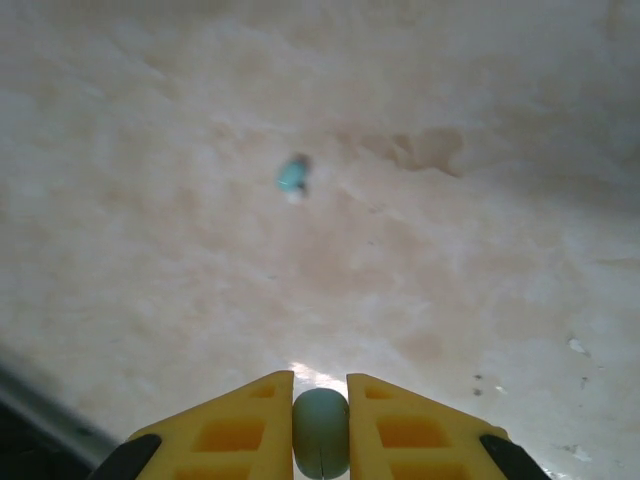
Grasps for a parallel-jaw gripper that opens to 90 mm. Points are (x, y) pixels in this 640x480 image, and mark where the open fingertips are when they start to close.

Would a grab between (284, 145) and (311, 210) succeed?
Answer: Yes

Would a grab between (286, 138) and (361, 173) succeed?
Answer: No

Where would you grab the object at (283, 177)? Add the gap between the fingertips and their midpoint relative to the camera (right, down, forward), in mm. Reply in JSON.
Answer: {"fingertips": [[276, 166], [317, 189]], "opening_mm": 34, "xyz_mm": [-16, -43, 256]}

